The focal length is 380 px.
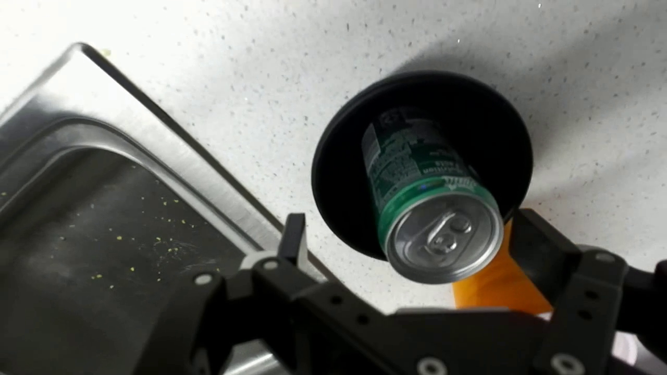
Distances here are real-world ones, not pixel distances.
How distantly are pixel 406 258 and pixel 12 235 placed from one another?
0.373m

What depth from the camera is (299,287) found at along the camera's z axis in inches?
3.97

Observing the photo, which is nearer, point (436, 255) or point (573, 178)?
point (436, 255)

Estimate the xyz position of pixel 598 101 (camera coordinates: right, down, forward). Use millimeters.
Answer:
(171, -56, 250)

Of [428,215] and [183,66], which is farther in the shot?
[183,66]

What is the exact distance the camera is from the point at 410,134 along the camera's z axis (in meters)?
0.207

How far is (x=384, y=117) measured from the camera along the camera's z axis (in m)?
0.224

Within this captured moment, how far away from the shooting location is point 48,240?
1.160ft

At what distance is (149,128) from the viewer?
0.263 meters

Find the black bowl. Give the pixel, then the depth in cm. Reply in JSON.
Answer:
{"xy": [338, 183], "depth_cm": 25.0}

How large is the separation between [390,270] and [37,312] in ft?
1.271

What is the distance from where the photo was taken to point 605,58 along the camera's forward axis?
0.234m

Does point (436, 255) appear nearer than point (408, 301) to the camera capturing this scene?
Yes

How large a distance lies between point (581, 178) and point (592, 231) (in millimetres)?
55

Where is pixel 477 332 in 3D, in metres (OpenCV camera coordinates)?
(0.033, 0.034, 0.089)

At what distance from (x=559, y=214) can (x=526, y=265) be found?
18.4cm

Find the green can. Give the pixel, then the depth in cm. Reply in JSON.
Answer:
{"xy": [417, 161], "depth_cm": 18.7}

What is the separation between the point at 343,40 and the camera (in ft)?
0.762

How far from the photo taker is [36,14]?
228 mm
